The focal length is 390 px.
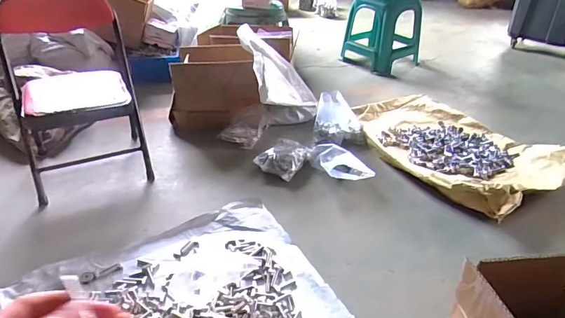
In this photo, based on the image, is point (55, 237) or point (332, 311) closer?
point (332, 311)

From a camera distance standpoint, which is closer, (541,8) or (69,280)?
(69,280)

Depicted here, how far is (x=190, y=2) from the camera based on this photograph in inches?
80.92

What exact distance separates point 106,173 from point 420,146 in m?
1.092

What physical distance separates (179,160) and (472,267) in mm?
1014

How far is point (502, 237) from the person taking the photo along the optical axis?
1.055m

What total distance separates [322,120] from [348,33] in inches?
40.61

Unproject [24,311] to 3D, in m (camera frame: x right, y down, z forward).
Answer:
(-0.171, 0.101, 0.259)

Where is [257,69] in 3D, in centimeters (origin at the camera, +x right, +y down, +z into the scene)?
(-8.8, -31.5, 138.0)

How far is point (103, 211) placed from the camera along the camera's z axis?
114.0 centimetres

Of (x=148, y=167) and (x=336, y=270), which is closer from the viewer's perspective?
(x=336, y=270)

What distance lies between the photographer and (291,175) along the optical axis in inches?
48.89

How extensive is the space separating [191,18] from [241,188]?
1.148m

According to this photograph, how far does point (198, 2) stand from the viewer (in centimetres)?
204.5

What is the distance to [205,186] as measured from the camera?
124.4cm

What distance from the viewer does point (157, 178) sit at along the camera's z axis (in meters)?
1.267

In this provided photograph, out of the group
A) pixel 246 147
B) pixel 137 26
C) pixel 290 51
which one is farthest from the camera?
pixel 137 26

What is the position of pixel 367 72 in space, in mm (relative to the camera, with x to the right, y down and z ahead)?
(457, -464, 2101)

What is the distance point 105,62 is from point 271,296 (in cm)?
143.6

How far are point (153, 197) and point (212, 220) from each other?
9.28 inches

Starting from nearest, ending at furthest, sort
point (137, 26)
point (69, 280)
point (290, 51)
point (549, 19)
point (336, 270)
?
point (69, 280), point (336, 270), point (290, 51), point (137, 26), point (549, 19)

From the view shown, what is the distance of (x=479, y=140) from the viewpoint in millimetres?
1440

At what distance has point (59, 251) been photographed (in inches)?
40.68
